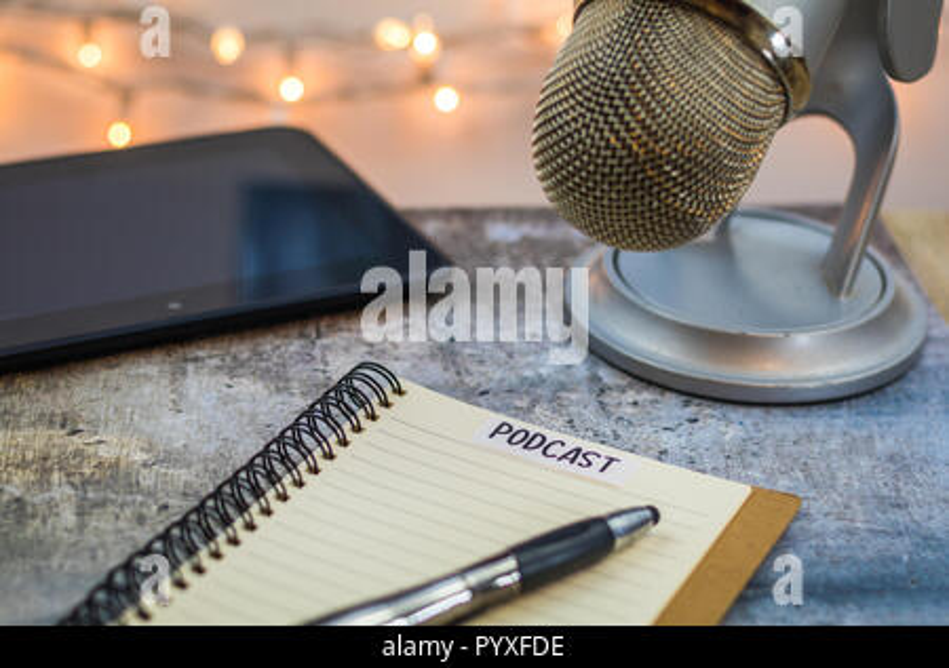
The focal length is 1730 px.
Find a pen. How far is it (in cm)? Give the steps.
Pixel: (502, 574)
Edges: (313, 624), (659, 519)
Apparent size = √((659 - 313)² + (624 - 519)²) = 362 px
Actual size ≈ 9.5 cm
Distance from the camera = focal length × actual size / apparent size = 1730 × 9.5 / 362 = 45.4 cm
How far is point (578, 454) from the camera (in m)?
0.516
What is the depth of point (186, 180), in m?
0.644
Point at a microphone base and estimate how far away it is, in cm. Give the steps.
Pixel: (751, 315)
Edges: (570, 306), (924, 327)
Apparent size = √((924 - 570)² + (327 - 306)²) = 355 px
Actual size ≈ 11.7 cm
Distance from the camera = focal length × actual size / apparent size = 1730 × 11.7 / 355 = 57.0 cm
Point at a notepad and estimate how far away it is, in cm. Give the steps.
Pixel: (460, 519)
Edges: (74, 614), (789, 506)
Apparent size = √((789 - 74)² + (614 - 506)²) = 723 px
Actual size ≈ 20.2 cm
Distance from the camera = focal length × actual size / apparent size = 1730 × 20.2 / 723 = 48.3 cm
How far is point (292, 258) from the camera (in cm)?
61.1
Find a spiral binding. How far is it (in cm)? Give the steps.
Pixel: (245, 494)
Edges: (64, 620), (389, 371)
Apparent size = √((389 - 64)² + (620 - 371)²) = 409 px
Actual size ≈ 11.8 cm
Distance from the camera = focal length × actual size / apparent size = 1730 × 11.8 / 409 = 49.9 cm
